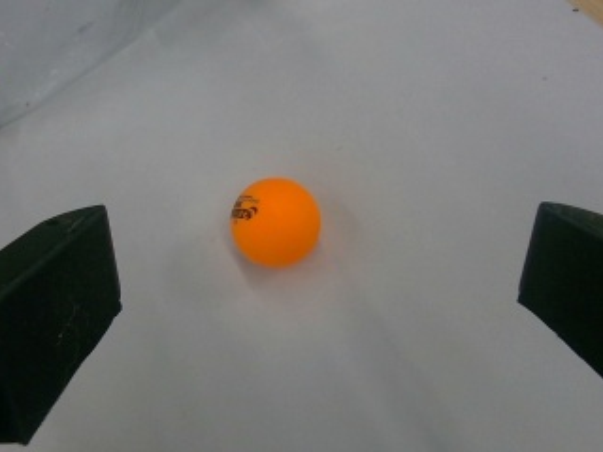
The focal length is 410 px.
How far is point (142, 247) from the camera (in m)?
0.21
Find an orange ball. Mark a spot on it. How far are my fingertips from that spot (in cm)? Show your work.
Where the fingertips would meet: at (321, 249), depth ≈ 11.2 cm
Orange ball: at (274, 223), depth ≈ 16.7 cm
Ahead = object depth - fingertip depth = 16.7 - 11.2 = 5.5 cm
Right of the fingertips ≈ -1.5 cm
Down from the fingertips ≈ -0.8 cm
Total distance = sqrt(ahead^2 + right^2 + down^2) = sqrt(5.5^2 + (-1.5)^2 + (-0.8)^2) = 5.8 cm
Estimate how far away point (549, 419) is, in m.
0.17
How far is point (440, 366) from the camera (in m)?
0.18
